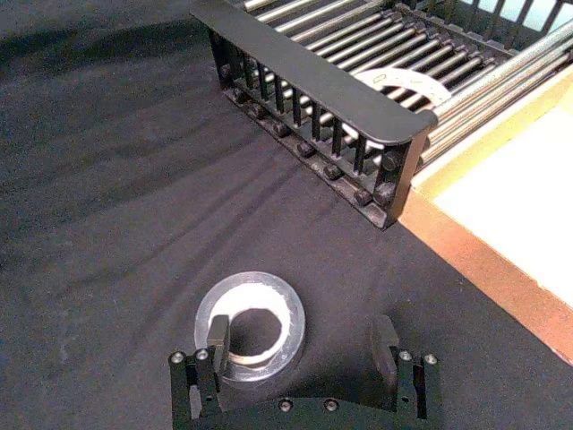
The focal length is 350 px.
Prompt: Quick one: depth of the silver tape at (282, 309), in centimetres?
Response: Approximately 19.1 centimetres.

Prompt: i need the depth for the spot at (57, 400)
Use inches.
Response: Approximately 7.6 inches.

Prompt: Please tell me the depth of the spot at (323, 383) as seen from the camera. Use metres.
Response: Approximately 0.187 metres.

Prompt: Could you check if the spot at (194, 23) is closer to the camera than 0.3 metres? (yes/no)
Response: No.

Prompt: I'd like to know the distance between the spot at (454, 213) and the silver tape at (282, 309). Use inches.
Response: Approximately 5.4 inches.

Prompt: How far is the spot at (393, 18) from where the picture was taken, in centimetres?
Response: Approximately 38.6 centimetres.

